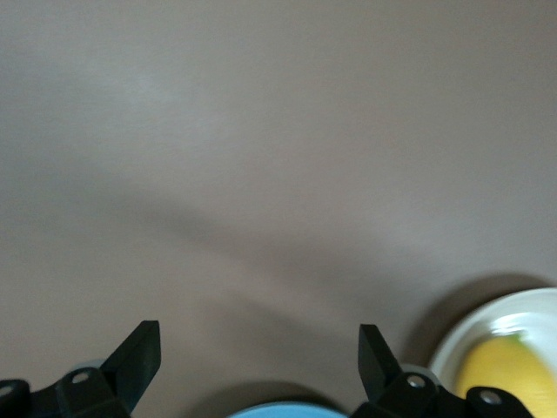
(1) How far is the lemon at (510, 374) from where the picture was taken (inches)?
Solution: roughly 10.0 inches
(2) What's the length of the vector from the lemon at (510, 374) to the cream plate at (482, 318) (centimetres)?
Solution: roughly 4.3 centimetres
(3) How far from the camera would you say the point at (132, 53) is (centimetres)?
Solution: roughly 25.8 centimetres
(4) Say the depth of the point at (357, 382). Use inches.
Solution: roughly 11.4 inches
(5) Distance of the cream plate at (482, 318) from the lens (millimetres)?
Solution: roughly 276 millimetres
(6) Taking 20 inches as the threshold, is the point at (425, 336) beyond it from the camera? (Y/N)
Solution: N
